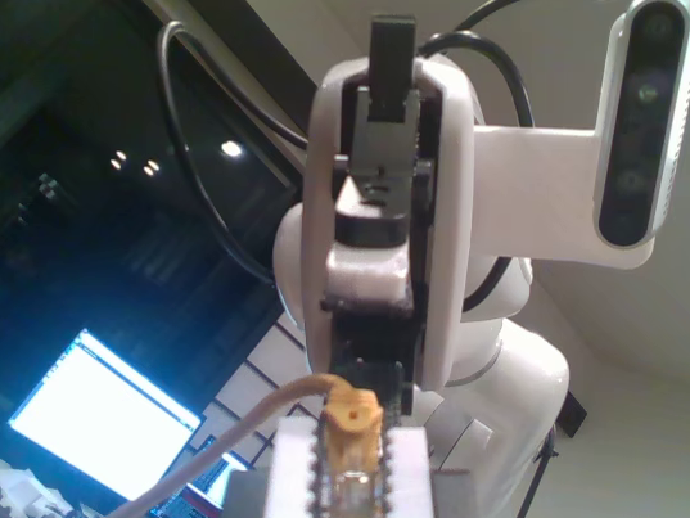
**Which is more close to camera, the surface at (343, 31) or the surface at (600, 338)?**
The surface at (343, 31).

**How much farther from the camera is the surface at (99, 120) than the surface at (1, 431)?**
0.80 meters.

**How far is the surface at (3, 169) from where the picture was taken?**
2.82 meters.

**Determine whether the surface at (28, 12) is located at a distance greater than 6.8 meters from the camera. (yes/no)**
No.

**What's the z-distance of the surface at (121, 244) from the camera?**
2.99 meters.

**What's the straight distance from the surface at (600, 338) over to the surface at (343, 31)?**
1.77 meters.

**Tell me the distance between the surface at (99, 120) and the surface at (1, 431).**
1.26 meters.

